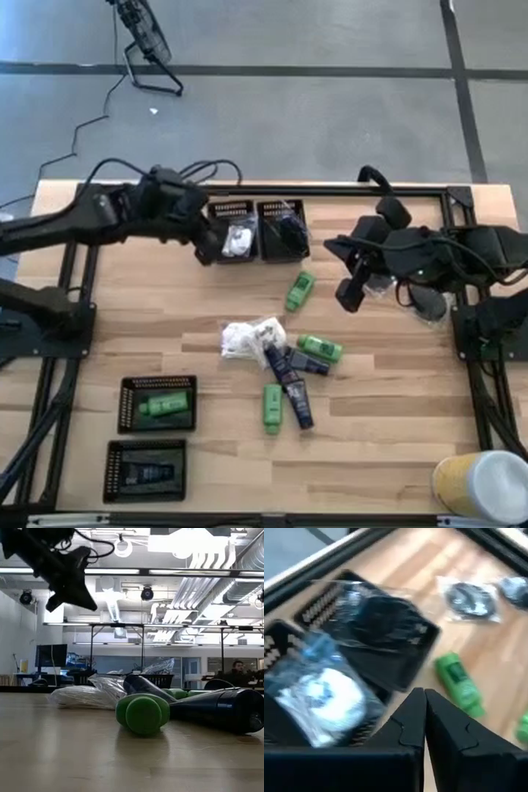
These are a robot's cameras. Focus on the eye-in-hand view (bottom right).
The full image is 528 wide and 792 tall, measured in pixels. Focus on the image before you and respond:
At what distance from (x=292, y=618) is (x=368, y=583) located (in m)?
0.10

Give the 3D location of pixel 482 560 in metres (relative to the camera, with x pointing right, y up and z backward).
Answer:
(0.193, 0.223, -0.526)

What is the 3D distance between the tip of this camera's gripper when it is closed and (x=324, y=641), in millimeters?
176

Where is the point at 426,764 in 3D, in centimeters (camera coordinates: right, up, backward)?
(3.7, -12.7, -28.5)

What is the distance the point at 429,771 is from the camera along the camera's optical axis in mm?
283

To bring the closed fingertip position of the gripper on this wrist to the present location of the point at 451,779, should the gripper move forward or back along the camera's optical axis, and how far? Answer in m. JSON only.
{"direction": "back", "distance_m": 0.044}

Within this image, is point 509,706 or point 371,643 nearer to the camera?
point 371,643

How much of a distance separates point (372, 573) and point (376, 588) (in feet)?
0.40

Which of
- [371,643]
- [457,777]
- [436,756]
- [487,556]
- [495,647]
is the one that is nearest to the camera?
[457,777]

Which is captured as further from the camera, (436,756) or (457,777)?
(436,756)

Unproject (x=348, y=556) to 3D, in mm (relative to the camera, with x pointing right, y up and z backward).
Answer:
(-81, 174, -402)

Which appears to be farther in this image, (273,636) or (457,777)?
(273,636)

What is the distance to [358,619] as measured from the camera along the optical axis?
11.72 inches

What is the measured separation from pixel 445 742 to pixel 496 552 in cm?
59.1

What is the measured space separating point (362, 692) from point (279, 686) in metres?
0.09

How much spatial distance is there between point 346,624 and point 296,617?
0.210 ft

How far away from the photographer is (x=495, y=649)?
410mm

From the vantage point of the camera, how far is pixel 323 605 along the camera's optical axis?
312 millimetres

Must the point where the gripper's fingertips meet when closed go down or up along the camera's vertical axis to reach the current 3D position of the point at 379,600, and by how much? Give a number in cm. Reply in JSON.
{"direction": "up", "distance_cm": 9.2}

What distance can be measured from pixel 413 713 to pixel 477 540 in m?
0.59

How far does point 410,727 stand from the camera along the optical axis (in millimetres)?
68

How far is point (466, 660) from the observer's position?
0.38 m

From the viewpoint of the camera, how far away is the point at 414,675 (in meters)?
0.28

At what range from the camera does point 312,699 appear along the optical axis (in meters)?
0.25

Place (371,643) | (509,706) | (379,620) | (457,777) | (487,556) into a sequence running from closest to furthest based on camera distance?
(457,777) < (379,620) < (371,643) < (509,706) < (487,556)

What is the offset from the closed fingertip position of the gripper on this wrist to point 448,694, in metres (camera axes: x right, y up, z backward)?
(0.063, -0.030, -0.232)

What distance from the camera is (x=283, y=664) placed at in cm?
26.6
